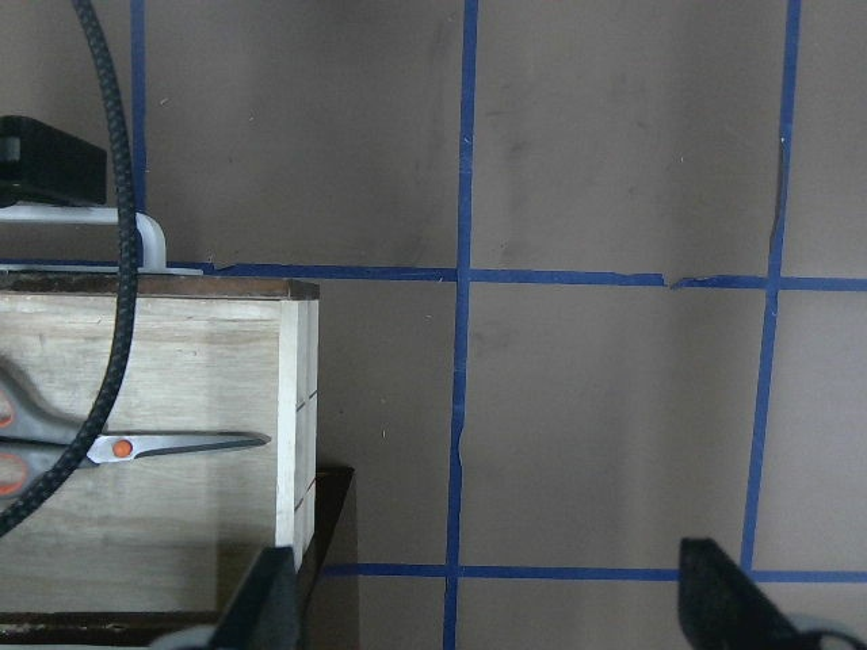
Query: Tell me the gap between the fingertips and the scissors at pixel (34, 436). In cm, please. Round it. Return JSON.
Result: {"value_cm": 31}
